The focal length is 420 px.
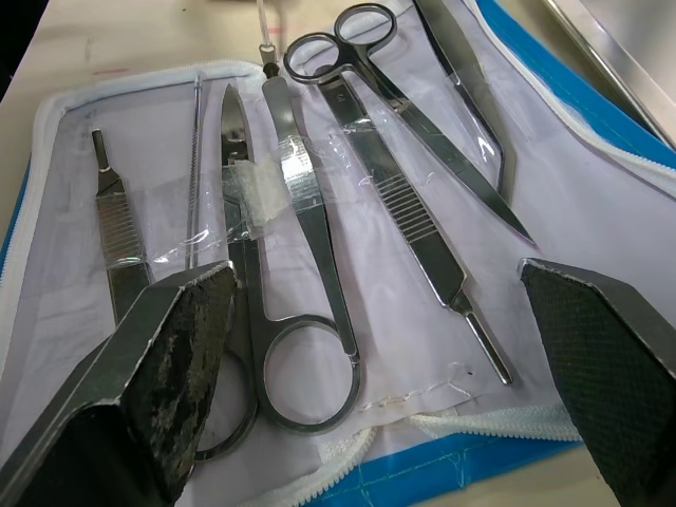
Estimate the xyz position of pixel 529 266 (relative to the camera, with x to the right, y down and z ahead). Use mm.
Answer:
(41, 4, 88)

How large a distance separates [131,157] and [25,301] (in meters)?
0.056

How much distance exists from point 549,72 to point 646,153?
0.135ft

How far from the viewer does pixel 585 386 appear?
0.244 feet

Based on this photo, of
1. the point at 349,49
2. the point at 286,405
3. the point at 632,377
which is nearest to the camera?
the point at 632,377

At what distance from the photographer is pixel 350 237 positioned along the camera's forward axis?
113 millimetres

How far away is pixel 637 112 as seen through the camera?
0.115 m

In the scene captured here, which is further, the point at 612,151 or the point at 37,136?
the point at 37,136

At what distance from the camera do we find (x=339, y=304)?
0.338ft

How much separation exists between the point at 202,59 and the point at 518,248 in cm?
14.4

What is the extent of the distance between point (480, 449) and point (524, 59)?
12.2cm

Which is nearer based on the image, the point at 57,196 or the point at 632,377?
the point at 632,377

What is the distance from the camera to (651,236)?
0.099 metres

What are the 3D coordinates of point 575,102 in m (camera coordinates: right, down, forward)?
(0.071, -0.044, 0.123)

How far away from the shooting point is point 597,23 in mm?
142

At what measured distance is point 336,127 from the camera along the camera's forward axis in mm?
136

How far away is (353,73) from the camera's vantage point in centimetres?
15.0

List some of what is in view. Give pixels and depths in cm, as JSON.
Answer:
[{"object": "thin probe", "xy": [193, 168], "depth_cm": 13.2}, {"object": "instruments", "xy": [316, 200], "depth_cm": 11.9}, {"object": "scalpel handle", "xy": [115, 227], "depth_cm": 12.0}]
